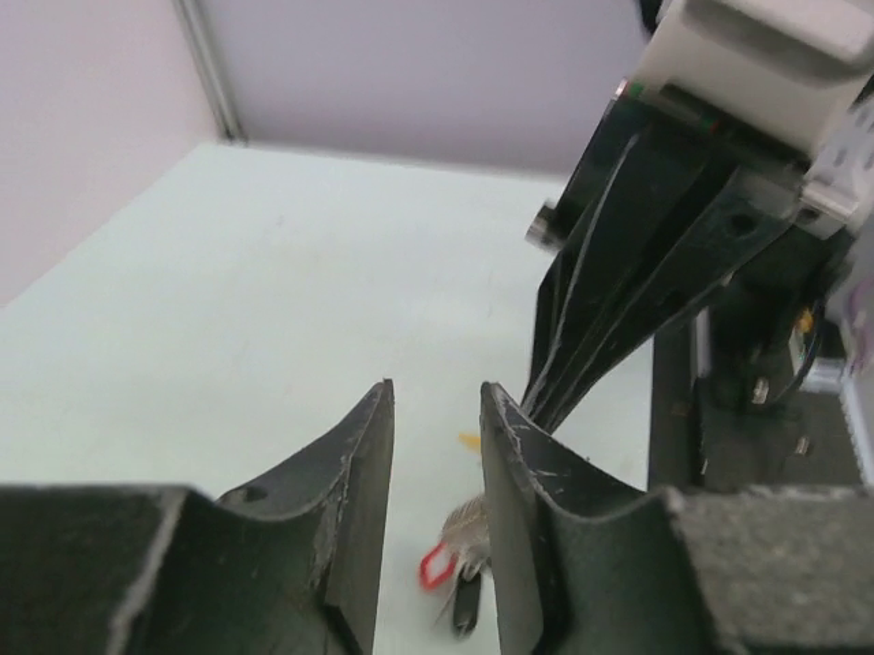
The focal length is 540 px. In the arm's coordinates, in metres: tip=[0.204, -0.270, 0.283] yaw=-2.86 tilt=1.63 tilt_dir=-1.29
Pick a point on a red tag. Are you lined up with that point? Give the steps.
Red tag: pixel (439, 565)
Spot straight below the gripper: (468, 638)
Gap right in the picture ≈ -0.019 m
Gap up in the picture ≈ 0.048 m
Picture right, in the arm's axes = (cos(yaw), sin(yaw)) = (cos(-2.86), sin(-2.86)) = (-0.961, -0.278)
Picture up, in the arm's axes = (-sin(yaw), cos(yaw)) = (0.278, -0.961)
Move = gap right × picture right + gap up × picture up = -0.019 × (-0.961, -0.278) + 0.048 × (0.278, -0.961) = (0.032, -0.041) m
New position = tip + move = (0.204, -0.270) + (0.032, -0.041) = (0.236, -0.311) m
Distance to move = √(0.032² + (-0.041)²) = 0.052 m
Lined up (within 0.02 m)? 0.052 ≥ 0.02, so no
